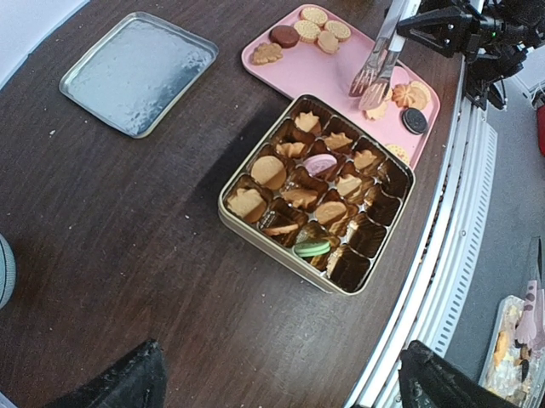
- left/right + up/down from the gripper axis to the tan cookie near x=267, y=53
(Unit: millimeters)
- Left by 23 mm; up by 145 mm
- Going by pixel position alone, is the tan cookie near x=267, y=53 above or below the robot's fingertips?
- Above
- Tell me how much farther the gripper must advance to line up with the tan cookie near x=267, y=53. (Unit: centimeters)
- 37.8 cm
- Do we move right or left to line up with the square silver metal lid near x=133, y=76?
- Left
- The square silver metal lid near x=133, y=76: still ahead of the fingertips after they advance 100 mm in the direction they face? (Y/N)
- Y
